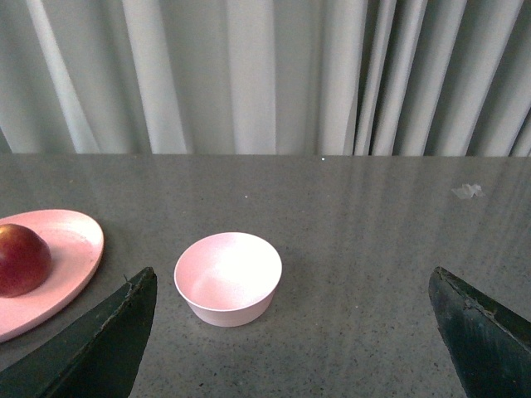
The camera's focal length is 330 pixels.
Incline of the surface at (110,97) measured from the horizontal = 87 deg
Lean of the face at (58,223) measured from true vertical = 56 deg
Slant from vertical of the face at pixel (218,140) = 2 deg
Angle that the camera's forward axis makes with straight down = 58 deg
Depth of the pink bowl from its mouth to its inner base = 4.3 cm
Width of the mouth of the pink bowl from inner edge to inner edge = 10.9 cm
